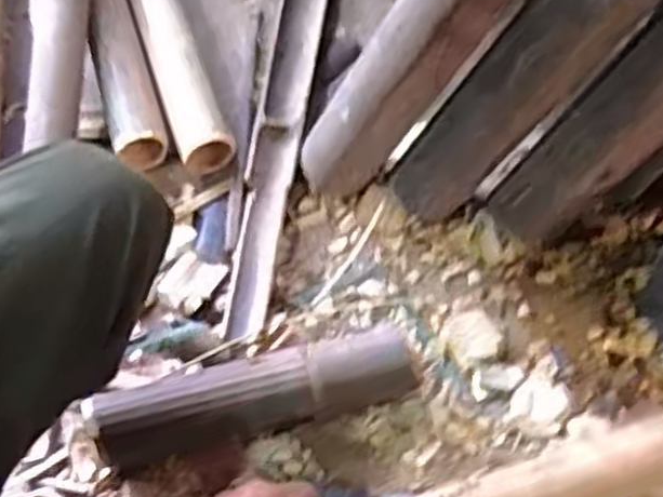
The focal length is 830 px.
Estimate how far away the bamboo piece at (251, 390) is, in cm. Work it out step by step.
Opposite edges: (90, 439), (414, 354)
Physical size ≈ 27.1 cm
Size in the image = √((414 − 90)² + (439 − 354)²) = 335 px
Distance from the camera = focal length × physical size ÷ size in the image = 830 × 27.1 ÷ 335 = 67.1 cm
